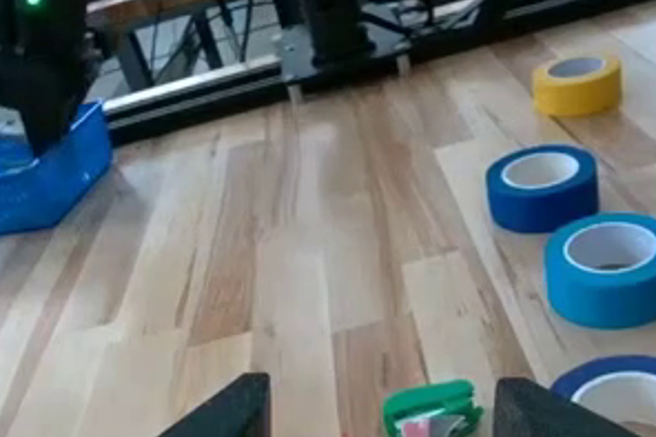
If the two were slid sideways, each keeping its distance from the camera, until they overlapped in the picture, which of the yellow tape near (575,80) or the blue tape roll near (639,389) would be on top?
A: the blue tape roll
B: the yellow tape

A

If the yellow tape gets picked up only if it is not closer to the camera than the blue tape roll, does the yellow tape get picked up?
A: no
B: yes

B

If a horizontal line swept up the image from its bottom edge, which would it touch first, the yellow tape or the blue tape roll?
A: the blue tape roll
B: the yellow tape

A

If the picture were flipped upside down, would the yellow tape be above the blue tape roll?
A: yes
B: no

B

